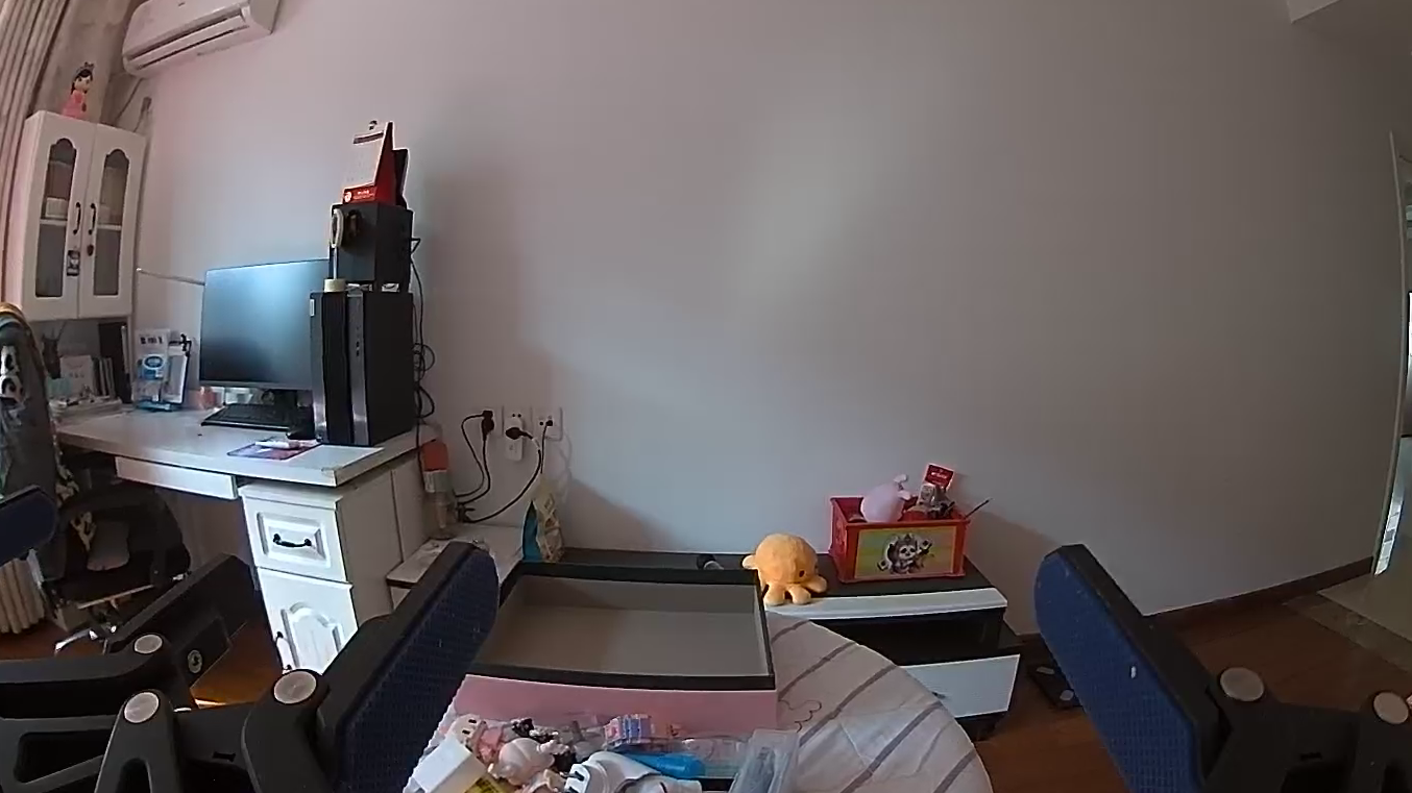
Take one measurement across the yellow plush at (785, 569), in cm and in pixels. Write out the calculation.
Physical size ≈ 17.8 cm
Endpoints: (767, 537), (804, 603)
Apparent size = sqrt((804 - 767)^2 + (603 - 537)^2) = 76 px
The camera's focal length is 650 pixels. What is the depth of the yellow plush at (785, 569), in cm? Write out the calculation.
Depth = focal length * physical size / apparent size = 650 * 17.8 / 76 = 152.2 cm
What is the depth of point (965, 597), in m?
1.423
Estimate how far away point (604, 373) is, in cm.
166.2
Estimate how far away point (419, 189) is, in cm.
159.3
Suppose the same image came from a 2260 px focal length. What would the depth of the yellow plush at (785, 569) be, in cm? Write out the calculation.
Depth = focal length * physical size / apparent size = 2260 * 17.8 / 76 = 529.3 cm
